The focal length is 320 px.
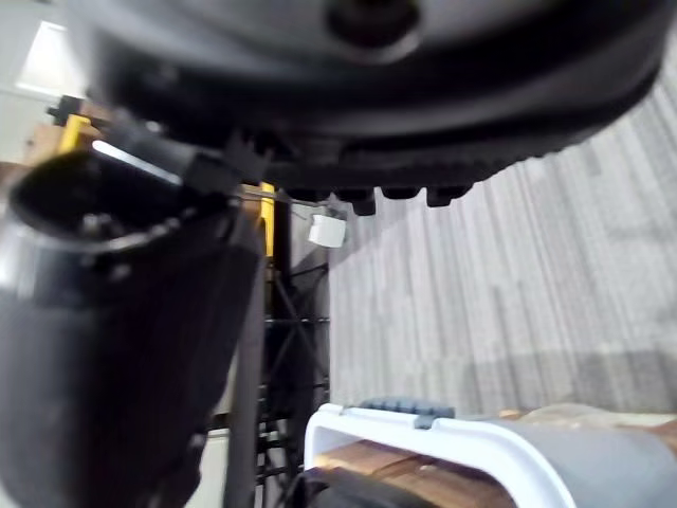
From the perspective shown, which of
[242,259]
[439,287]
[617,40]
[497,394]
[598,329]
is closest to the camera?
[617,40]

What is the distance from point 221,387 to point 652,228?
76.7 cm

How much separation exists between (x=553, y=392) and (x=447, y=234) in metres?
0.487

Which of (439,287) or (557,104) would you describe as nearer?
(557,104)

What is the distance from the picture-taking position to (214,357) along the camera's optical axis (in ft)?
0.239

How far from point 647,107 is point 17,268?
0.857 m

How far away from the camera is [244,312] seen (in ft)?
0.264

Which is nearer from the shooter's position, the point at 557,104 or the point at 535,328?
the point at 557,104

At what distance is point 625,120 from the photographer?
61.4 cm

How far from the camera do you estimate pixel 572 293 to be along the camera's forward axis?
26.80 inches

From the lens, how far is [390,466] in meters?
0.316

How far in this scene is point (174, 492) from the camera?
7.2 centimetres

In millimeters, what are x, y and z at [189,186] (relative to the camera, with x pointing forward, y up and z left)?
(61, 14, 29)

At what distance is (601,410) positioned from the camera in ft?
2.026

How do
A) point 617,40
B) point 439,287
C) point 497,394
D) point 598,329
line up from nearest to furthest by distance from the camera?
point 617,40 → point 598,329 → point 497,394 → point 439,287

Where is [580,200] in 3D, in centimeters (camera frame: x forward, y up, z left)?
(68.0, 12.4, -49.3)

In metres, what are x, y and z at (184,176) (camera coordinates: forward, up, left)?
(0.060, 0.016, 0.030)

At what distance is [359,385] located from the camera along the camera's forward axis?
1.361 metres

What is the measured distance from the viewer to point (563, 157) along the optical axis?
0.714 metres

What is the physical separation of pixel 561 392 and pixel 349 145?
82.6 cm

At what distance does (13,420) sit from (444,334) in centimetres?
100.6

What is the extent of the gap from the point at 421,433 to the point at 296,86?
0.298 meters

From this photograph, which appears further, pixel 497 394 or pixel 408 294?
pixel 408 294
